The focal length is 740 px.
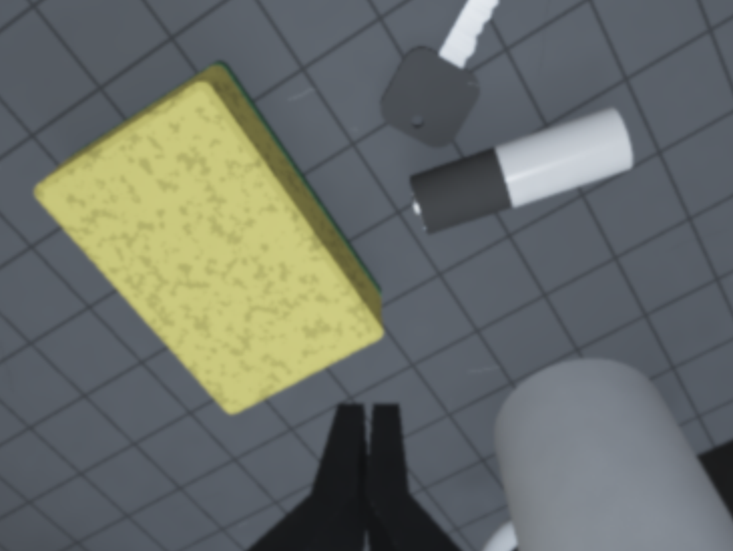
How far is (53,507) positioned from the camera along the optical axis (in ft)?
1.070

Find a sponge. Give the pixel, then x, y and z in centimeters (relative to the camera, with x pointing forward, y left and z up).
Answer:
(217, 240), at (23.1, 4.6, 1.1)

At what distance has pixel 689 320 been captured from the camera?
282 mm

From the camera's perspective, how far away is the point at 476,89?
0.783 ft

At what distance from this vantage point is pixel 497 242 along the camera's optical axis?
0.267 m

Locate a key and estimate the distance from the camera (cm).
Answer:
(438, 81), 23.8 cm

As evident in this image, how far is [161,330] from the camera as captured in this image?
0.808ft

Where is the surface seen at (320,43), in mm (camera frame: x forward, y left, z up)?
(236, 14, 73)

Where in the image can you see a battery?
[521,169]

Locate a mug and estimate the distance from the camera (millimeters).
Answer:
(617,529), 215 millimeters

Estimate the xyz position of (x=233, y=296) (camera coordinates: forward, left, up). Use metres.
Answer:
(0.240, 0.042, -0.007)

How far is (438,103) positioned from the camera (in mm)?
241

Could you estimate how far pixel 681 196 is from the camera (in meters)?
0.258

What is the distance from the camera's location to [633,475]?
23.1 centimetres
